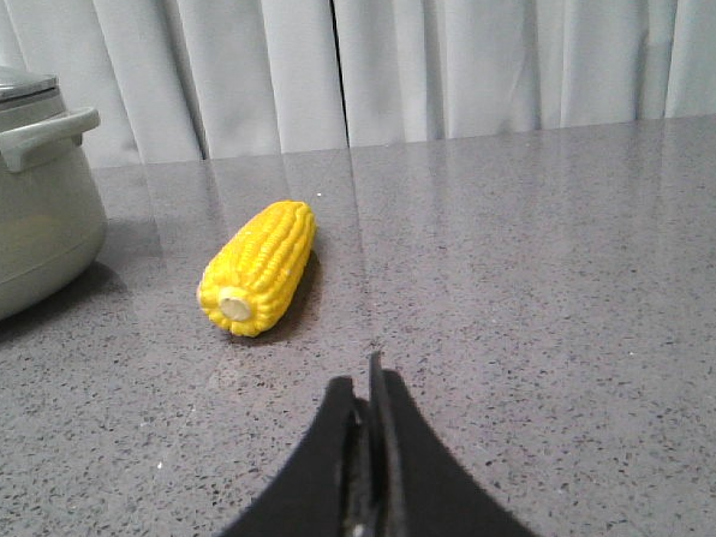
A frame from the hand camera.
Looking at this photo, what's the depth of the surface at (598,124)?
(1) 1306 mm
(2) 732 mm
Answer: (2)
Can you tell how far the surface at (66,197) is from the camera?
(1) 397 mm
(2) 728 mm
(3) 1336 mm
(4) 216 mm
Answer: (1)
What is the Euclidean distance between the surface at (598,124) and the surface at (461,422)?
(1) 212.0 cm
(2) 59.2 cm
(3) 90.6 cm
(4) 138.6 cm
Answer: (2)
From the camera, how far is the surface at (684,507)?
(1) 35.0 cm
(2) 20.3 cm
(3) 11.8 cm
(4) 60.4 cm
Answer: (2)
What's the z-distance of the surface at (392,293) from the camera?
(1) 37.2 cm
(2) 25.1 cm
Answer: (1)
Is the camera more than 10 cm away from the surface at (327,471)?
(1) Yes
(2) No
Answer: (2)
